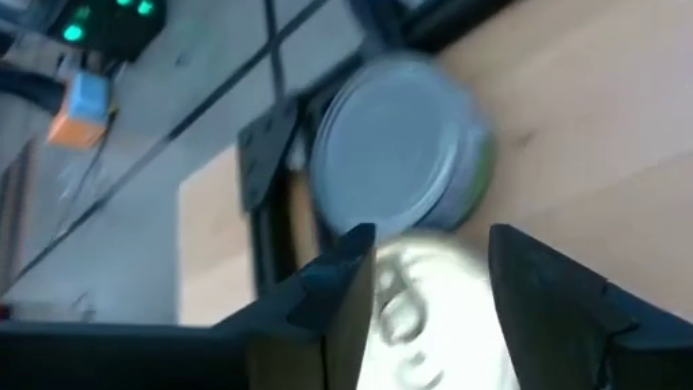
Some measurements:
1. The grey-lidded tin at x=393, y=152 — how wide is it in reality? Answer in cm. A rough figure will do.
My estimate is 9 cm.
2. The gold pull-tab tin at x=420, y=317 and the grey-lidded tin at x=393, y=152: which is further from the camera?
It's the grey-lidded tin.
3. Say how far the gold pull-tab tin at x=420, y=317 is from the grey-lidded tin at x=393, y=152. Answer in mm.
Close to 68 mm.
